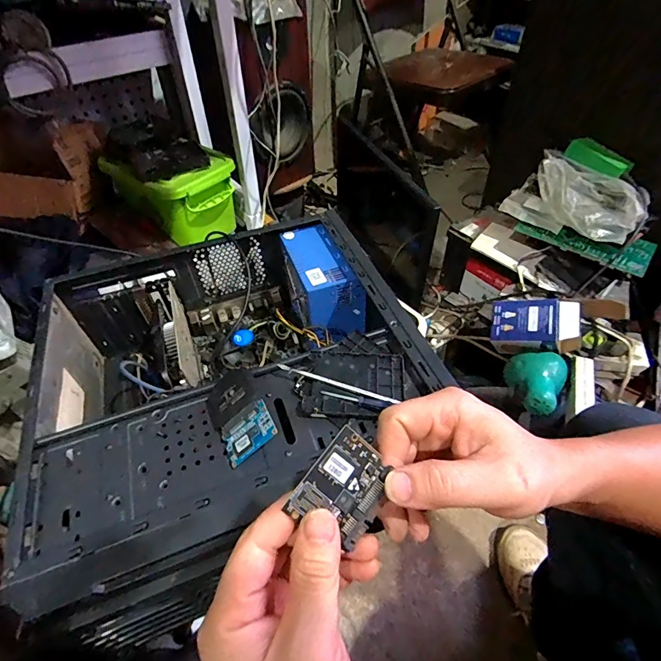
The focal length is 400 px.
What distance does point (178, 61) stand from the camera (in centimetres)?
84.4

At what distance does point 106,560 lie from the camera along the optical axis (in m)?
0.302

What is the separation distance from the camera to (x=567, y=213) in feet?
2.614

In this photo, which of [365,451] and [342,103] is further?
[342,103]

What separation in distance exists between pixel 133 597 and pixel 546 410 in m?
0.626

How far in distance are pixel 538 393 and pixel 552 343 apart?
99mm

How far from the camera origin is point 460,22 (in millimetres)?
1327

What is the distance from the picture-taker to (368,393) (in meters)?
0.404

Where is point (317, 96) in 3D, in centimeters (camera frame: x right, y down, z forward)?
(-4.4, -80.6, 139.0)

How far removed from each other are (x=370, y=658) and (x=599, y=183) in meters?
0.935

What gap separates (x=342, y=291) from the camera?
561 millimetres

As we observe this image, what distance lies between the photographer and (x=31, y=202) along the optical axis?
2.636 ft

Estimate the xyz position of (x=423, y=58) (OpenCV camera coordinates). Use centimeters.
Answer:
(31.4, -91.6, 135.5)

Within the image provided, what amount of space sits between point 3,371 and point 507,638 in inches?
38.53

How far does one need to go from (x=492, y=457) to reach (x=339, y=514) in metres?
0.086

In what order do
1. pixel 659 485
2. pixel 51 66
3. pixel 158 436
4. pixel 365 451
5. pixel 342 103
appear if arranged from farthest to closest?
pixel 342 103
pixel 51 66
pixel 158 436
pixel 659 485
pixel 365 451

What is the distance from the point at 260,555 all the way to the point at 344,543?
0.044m

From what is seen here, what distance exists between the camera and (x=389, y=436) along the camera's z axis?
0.233 m

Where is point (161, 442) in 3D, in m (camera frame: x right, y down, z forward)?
(-0.163, 0.108, 0.389)

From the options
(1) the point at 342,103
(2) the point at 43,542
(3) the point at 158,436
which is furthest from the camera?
(1) the point at 342,103

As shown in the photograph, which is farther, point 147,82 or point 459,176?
point 459,176

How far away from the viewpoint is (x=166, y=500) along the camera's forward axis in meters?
0.345

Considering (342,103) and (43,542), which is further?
(342,103)
